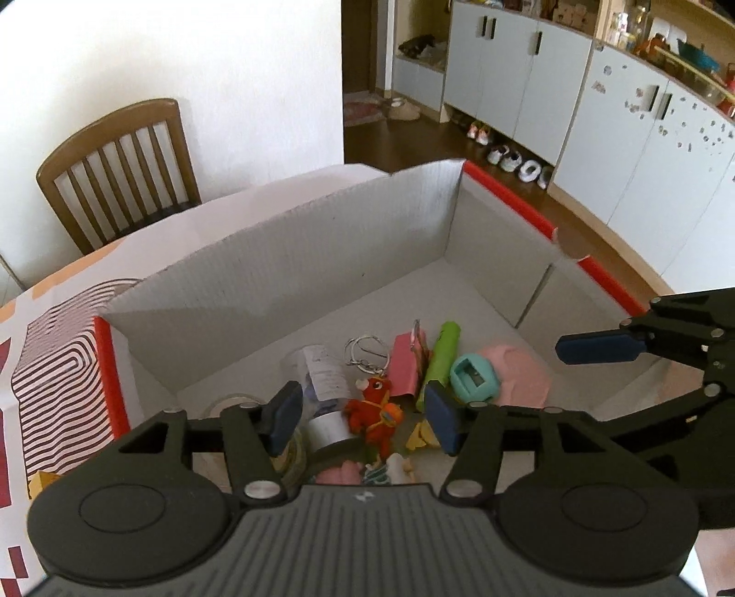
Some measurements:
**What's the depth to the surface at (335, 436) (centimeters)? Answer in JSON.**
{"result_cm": 19.0}

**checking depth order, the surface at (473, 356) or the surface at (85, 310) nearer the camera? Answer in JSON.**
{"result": "surface at (473, 356)"}

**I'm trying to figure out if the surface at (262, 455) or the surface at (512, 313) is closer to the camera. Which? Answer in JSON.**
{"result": "surface at (262, 455)"}

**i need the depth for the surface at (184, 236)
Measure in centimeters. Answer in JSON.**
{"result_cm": 34.6}

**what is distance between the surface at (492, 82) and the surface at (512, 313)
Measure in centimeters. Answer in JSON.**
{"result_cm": 202.9}

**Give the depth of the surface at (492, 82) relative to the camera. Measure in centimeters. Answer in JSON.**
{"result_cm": 164.5}

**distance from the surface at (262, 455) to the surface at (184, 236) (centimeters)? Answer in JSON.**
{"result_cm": 34.5}

